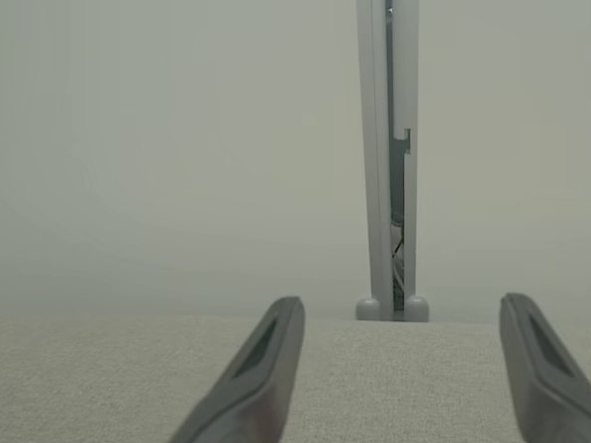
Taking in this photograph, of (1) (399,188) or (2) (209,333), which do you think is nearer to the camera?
(2) (209,333)

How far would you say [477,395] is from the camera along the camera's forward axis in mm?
334

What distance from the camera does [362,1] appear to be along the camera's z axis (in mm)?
629

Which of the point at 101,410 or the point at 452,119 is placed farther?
the point at 452,119

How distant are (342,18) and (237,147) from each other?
0.739ft

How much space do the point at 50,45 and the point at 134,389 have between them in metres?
0.54

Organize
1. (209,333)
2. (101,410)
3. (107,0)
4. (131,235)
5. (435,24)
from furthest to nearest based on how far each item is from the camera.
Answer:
(131,235) → (107,0) → (435,24) → (209,333) → (101,410)

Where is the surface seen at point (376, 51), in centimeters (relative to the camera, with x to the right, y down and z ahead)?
(10.6, -22.0, 64.5)

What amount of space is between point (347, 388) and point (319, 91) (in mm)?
437

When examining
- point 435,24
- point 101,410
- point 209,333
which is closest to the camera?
point 101,410

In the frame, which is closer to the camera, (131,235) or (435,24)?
(435,24)

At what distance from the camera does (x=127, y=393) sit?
0.39m

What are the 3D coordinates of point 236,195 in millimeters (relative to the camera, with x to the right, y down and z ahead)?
(-84, -37, 753)

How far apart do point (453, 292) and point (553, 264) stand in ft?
0.52

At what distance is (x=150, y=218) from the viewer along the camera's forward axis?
797mm

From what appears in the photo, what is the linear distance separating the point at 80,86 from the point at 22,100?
93mm

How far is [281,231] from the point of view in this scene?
2.483 ft

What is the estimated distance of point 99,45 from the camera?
72.9 cm

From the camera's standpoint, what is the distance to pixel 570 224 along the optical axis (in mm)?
645

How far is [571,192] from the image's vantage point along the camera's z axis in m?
0.63

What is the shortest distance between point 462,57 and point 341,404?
478mm

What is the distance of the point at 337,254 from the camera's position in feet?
2.45

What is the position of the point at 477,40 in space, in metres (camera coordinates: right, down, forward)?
(0.229, -0.232, 0.607)
